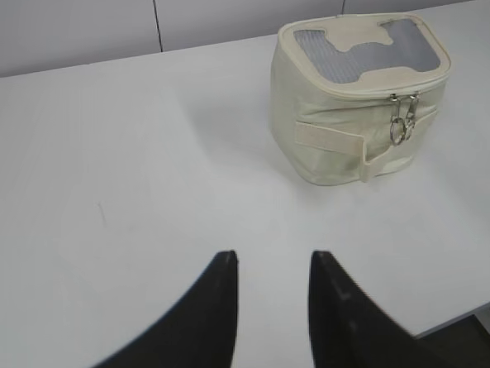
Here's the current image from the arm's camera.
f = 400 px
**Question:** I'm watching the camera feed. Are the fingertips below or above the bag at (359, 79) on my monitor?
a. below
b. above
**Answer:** a. below

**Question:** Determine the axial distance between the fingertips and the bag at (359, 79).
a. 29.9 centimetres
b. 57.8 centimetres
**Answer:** a. 29.9 centimetres

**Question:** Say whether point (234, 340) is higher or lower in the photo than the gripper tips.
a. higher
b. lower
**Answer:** b. lower

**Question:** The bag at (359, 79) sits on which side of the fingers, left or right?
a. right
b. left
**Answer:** a. right

